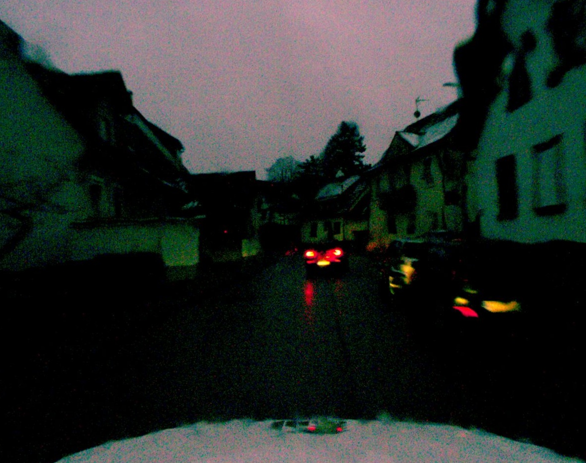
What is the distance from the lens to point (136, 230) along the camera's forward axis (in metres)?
15.7

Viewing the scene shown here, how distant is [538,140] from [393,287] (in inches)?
192

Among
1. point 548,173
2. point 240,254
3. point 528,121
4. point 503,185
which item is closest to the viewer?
point 548,173

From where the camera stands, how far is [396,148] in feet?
118

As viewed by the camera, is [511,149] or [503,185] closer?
[511,149]

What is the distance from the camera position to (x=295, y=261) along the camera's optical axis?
2009cm

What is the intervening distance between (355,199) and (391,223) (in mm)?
16746

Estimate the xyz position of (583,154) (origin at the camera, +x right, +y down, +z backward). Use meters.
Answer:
(5.69, -1.48, -9.32)

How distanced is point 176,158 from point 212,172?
193 inches

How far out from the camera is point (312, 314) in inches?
382

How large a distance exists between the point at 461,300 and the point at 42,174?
14546 millimetres

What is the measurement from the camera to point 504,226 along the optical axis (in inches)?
527

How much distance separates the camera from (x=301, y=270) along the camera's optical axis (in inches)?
778

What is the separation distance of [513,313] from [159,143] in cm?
3004

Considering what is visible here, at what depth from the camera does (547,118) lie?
10.7 m

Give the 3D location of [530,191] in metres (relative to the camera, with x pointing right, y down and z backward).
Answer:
(5.82, -0.95, -11.67)

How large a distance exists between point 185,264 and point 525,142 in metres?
11.8

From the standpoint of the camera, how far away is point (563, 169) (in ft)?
33.0

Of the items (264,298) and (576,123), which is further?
(264,298)

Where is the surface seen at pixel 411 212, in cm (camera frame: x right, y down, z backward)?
(832, -125, -3371)

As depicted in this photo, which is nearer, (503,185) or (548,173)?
(548,173)

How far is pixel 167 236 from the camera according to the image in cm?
1617

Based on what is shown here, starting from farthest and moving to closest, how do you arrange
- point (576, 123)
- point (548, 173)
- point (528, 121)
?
point (528, 121)
point (548, 173)
point (576, 123)
